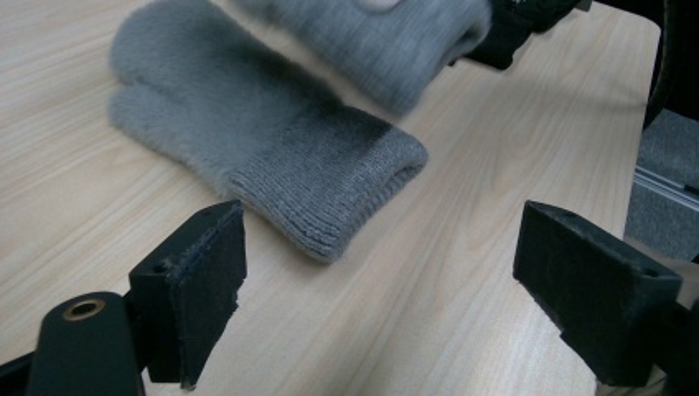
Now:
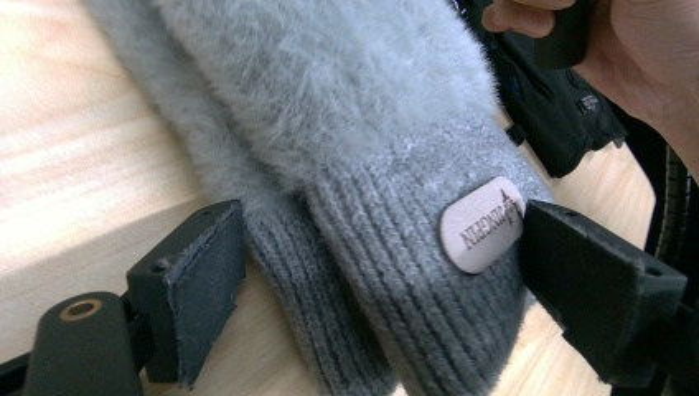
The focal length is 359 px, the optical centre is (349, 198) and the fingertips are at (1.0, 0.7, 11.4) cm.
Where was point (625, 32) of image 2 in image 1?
out of view
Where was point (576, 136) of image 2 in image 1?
[509, 27]
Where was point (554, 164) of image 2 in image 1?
[493, 60]
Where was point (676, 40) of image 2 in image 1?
out of view
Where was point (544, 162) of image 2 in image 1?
[485, 62]
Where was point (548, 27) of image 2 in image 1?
out of view
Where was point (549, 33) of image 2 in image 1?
out of view
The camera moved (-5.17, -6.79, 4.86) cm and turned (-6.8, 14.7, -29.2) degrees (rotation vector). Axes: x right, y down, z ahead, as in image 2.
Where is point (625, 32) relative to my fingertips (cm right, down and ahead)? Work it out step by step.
Match in image 1: out of view, so can't triangulate
Estimated depth ≈ 16.1 cm
Right of the camera = (x − centre x) × depth / focal length = (625 − 349) × 16.1 / 359 = 12.4 cm
Down from the camera = (y − centre y) × depth / focal length = (32 − 198) × 16.1 / 359 = -7.4 cm
Offset = (right, down, depth) − fingertips = (12.4, -7.4, 16.1) − (1.0, 0.7, 11.4) = (11.4, -8.1, 4.7) cm
Between the fingers? no
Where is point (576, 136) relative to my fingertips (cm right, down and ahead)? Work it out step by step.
Match in image 1: (509, 27)
Lens distortion: small
With the camera's turn undone = (509, 27) rotated by (6.8, -14.7, 29.2) degrees = (484, 69)
Parallax in x = 484 − 576 = -92 px
Pixels from centre = 484 − 349 = 135 px
Depth = (focal length × move right − pixels from centre × move ahead) / parallax = (359 × (-5.17) − 135 × 4.86) / (-92) = (-1856.03 − 656.1) / (-92) = -2512.13 / (-92) = 27.3 cm
Right of the camera ≈ 17.4 cm
Down from the camera ≈ -4.8 cm
Offset = (right, down, depth) − fingertips = (17.4, -4.8, 27.3) − (1.0, 0.7, 11.4) = (16.4, -5.5, 15.9) cm
Between the fingers? no
